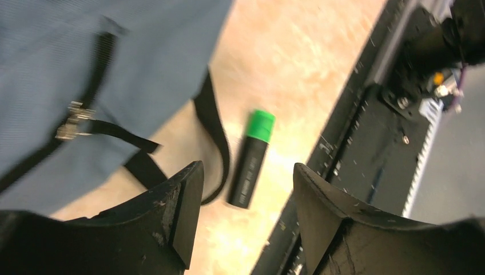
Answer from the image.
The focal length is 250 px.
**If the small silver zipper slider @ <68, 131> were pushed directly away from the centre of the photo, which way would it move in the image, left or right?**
left

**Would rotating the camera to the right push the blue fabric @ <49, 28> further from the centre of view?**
yes

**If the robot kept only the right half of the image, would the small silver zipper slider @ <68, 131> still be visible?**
no

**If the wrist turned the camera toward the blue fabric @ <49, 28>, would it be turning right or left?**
left

